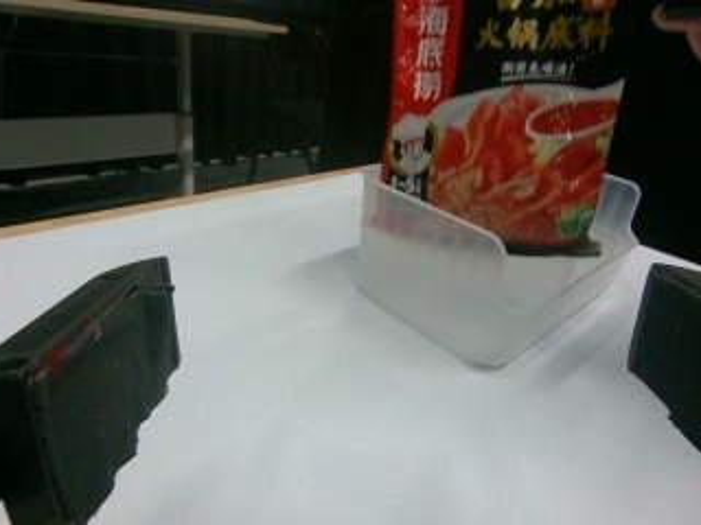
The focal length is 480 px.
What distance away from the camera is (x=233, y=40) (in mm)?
2322

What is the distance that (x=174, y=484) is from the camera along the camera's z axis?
0.677 feet

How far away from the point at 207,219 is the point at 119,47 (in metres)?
1.743

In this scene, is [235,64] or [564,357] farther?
[235,64]

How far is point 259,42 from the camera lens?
2413 millimetres

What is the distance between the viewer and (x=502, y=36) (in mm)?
283

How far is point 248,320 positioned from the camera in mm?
318

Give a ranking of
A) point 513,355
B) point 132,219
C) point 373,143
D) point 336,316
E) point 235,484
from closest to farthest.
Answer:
point 235,484, point 513,355, point 336,316, point 132,219, point 373,143

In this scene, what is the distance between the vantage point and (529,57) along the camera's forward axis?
0.282 m

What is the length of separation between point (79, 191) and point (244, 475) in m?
2.126

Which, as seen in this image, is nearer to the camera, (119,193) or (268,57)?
(119,193)

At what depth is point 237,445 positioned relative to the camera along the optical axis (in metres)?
0.228

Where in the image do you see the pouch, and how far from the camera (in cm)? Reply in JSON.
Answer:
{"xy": [507, 141], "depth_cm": 29.9}

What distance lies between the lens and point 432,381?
0.937 feet

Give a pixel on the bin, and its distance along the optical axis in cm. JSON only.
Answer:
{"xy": [443, 289], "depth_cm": 29.7}

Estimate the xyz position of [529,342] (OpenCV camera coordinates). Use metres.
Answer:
(0.117, 0.052, 0.308)

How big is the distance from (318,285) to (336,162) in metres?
1.363

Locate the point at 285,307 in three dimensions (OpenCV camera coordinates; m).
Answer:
(-0.045, 0.032, 0.337)

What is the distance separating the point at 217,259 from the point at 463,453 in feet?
0.790
